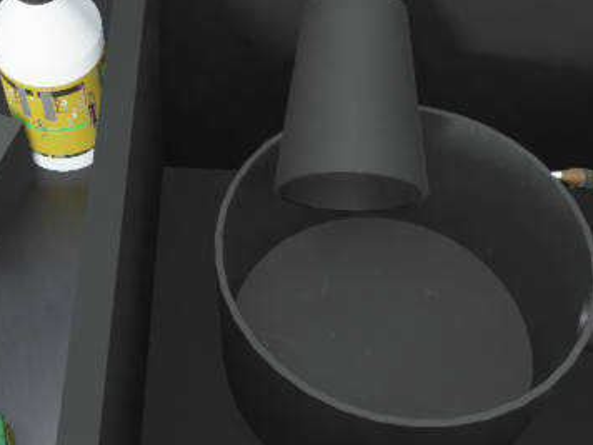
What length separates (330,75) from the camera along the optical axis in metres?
0.394

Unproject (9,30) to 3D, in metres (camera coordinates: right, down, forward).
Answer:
(-0.160, -0.106, 0.492)

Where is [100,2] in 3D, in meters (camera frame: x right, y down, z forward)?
(-0.146, -0.165, 0.665)

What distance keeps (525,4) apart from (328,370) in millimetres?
213

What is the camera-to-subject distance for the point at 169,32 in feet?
1.573

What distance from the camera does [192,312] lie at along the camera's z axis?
0.553 m

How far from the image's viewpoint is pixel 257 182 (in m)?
0.444

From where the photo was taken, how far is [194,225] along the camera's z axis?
581 mm

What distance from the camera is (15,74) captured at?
50.7 centimetres

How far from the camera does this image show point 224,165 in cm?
59.9

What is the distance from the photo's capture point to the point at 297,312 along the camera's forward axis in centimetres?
48.7

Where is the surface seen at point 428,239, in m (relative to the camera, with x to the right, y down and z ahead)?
(0.075, 0.009, 0.519)

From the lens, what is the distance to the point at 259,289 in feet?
1.620
